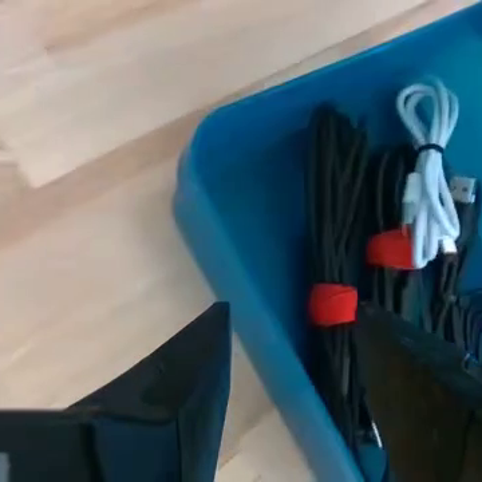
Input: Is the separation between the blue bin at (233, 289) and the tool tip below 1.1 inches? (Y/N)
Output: N.
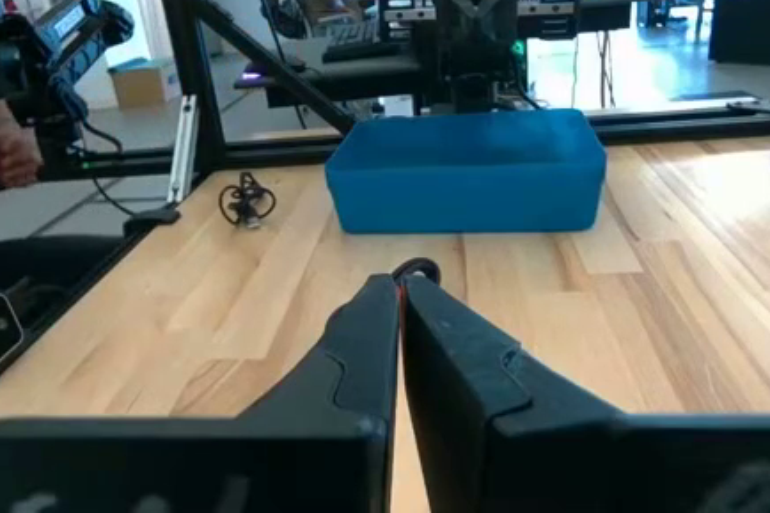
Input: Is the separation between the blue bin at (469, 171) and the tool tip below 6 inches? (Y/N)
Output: N.
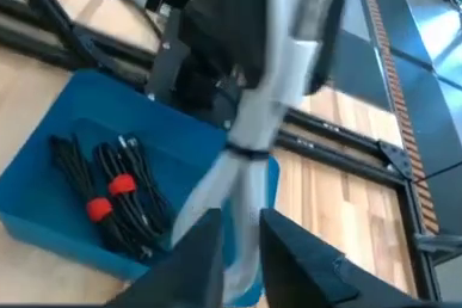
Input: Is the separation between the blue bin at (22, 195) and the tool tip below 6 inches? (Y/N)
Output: N.
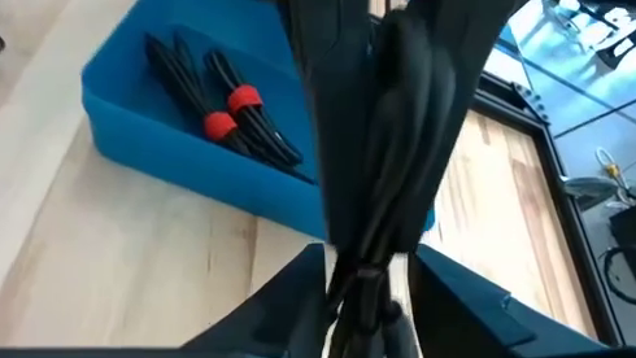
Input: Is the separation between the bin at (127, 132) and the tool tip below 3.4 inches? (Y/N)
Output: N.
